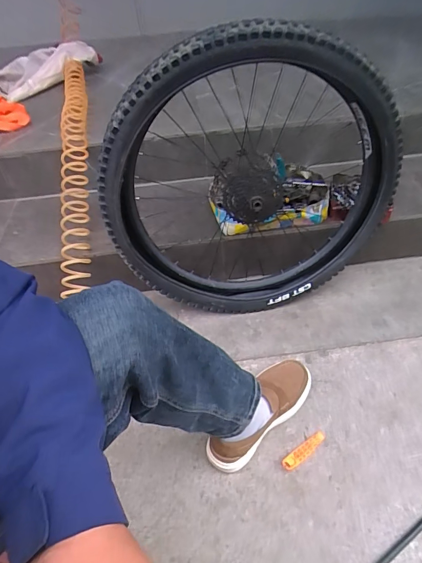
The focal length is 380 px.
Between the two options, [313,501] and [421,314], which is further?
[421,314]

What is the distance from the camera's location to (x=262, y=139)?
1.081 m

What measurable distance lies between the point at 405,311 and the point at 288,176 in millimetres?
463

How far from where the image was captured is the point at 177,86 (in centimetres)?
64.1

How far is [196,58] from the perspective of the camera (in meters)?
0.613

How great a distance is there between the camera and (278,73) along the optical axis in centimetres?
73.9

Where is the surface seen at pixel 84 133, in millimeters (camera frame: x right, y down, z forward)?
(-359, -418, 1076)

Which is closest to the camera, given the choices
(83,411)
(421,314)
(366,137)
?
(83,411)

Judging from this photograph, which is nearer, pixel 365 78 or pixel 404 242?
pixel 365 78

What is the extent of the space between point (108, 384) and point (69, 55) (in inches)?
56.47

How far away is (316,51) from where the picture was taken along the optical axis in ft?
2.090

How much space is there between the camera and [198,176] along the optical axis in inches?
45.00

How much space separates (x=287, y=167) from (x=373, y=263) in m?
0.358

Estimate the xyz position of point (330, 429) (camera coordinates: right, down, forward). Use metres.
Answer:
(0.244, 0.302, 0.777)

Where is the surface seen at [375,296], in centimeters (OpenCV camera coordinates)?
(42.6, 3.9, 98.7)

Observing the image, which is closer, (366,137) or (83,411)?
(83,411)

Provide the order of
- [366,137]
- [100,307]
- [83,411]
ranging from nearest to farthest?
[83,411] < [100,307] < [366,137]

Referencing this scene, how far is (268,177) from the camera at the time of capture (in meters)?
0.814

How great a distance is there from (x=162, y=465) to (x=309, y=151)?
35.63 inches

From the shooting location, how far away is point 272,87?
0.813m

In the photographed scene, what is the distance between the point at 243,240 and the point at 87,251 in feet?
1.304

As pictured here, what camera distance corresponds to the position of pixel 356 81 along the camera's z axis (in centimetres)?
67.5

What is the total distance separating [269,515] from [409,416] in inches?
13.62
